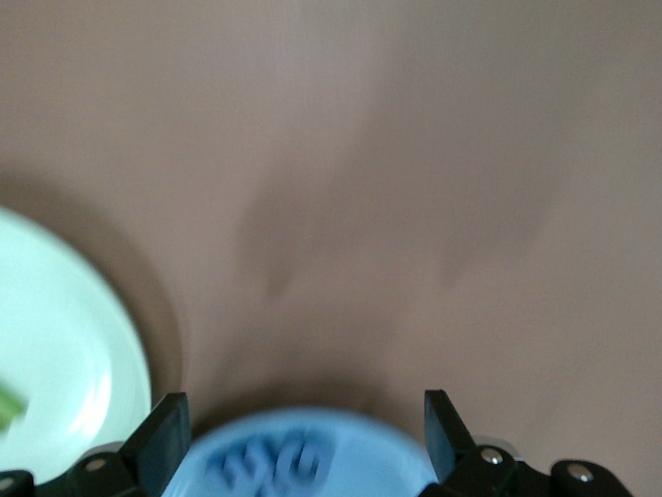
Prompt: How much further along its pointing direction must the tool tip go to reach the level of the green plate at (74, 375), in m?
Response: 0.061

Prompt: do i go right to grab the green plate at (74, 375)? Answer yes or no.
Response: No

